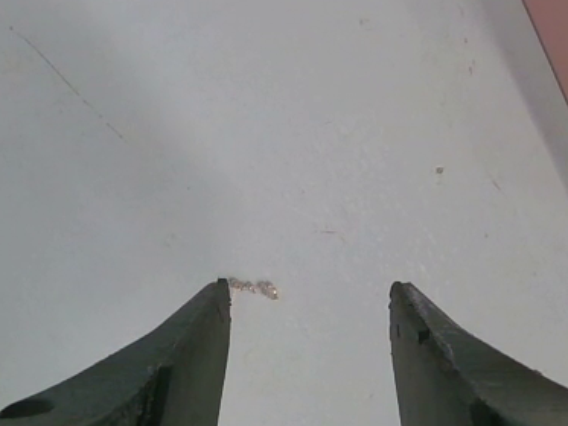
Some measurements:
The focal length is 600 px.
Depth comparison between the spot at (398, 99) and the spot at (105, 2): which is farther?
spot at (398, 99)
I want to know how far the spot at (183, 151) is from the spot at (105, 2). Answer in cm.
7.3
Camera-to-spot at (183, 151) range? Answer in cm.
28.0
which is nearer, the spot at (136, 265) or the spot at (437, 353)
spot at (437, 353)
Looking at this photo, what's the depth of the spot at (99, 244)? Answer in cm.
27.1
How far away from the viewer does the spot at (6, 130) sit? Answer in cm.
25.9
